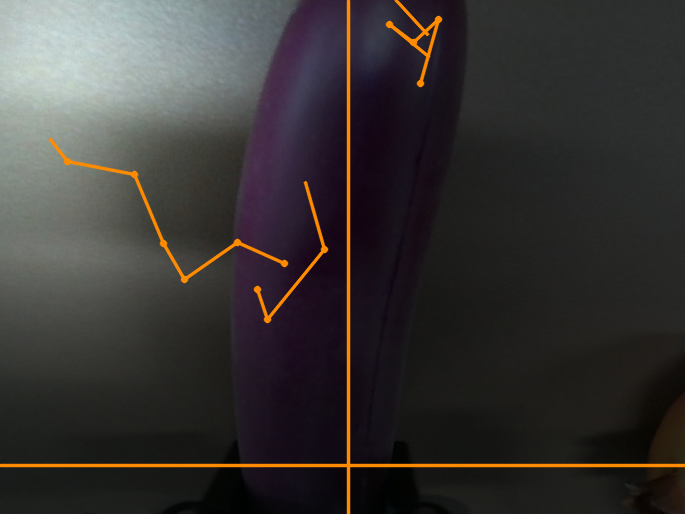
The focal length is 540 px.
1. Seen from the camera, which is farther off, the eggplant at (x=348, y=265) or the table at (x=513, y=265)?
table
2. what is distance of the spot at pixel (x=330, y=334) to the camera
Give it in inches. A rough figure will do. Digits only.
4
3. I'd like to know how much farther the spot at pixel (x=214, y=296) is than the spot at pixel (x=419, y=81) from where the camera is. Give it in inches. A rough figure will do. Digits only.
2
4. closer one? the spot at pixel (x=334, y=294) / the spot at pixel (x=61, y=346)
spot at pixel (x=334, y=294)
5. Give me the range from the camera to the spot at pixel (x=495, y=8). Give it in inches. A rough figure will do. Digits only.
5
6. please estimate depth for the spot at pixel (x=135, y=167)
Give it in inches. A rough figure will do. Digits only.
5
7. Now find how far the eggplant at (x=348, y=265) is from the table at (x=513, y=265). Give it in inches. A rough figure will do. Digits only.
3
